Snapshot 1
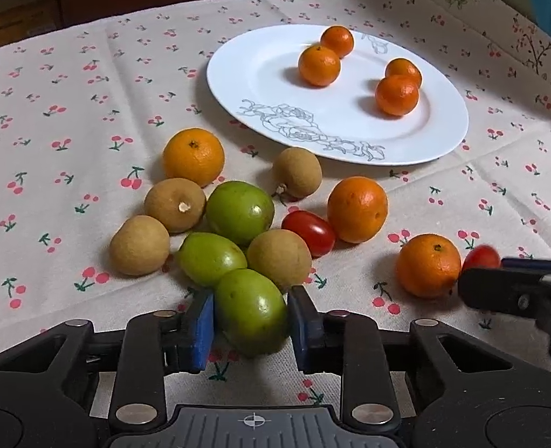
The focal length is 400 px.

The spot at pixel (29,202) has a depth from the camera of 202 mm.
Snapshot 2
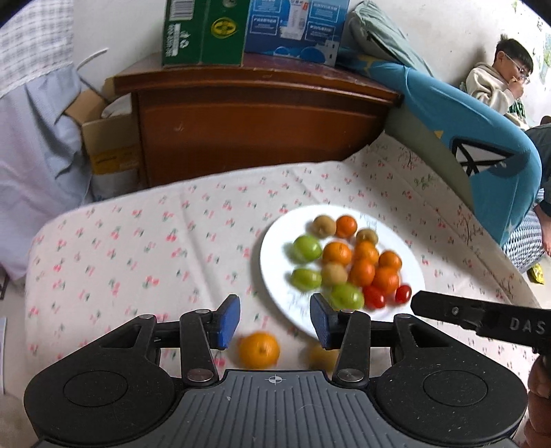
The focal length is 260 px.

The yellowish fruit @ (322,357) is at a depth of 200 mm.
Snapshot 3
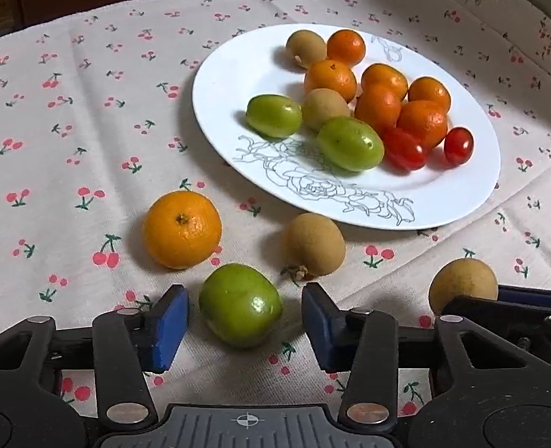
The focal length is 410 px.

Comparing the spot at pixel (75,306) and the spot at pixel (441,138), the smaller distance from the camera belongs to the spot at pixel (75,306).
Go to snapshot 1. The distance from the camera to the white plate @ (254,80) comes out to 292 mm.
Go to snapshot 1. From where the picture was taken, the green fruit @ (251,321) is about 137 mm away.
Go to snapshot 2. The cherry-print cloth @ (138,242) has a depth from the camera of 274 mm.
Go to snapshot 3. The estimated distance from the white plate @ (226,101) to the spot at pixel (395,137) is 102 mm.
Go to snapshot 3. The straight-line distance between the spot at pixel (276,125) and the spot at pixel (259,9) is 190 mm.
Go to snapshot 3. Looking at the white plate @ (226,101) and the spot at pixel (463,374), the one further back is the white plate @ (226,101).
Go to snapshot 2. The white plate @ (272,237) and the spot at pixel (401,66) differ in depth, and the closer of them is the white plate @ (272,237).
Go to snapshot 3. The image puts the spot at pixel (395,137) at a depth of 224 mm.
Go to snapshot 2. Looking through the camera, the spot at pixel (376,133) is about 460 mm away.
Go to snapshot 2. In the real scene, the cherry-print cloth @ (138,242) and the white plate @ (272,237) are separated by 161 mm, point to point.
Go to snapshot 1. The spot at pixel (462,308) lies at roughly 183 mm from the camera.
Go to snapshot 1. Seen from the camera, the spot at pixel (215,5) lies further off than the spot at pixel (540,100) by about 76 mm.
